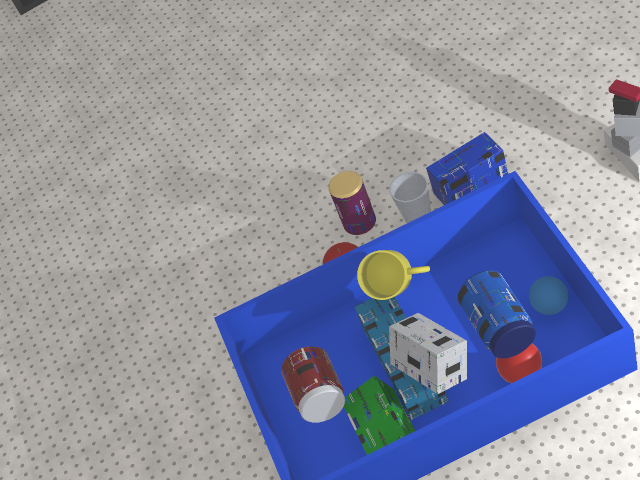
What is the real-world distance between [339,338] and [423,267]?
0.246m

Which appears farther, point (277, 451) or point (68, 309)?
point (68, 309)

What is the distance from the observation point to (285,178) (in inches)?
94.21

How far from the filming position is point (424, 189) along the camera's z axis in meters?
2.197

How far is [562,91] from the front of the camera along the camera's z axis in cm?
233.7

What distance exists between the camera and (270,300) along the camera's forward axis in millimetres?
2067

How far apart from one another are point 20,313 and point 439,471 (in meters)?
0.956

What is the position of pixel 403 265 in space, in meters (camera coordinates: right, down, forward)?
(0.139, 0.043, 1.934)

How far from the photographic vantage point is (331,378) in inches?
75.23

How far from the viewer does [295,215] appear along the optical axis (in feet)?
7.620

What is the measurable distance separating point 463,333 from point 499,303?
0.623ft

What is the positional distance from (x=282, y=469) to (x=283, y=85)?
3.346 ft

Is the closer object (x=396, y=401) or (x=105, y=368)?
(x=396, y=401)

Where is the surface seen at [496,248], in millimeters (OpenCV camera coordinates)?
(325, 16, 2136)

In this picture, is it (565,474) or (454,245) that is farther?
(454,245)

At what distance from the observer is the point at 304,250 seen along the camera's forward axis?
2.260 m

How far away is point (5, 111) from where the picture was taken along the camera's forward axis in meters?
2.777
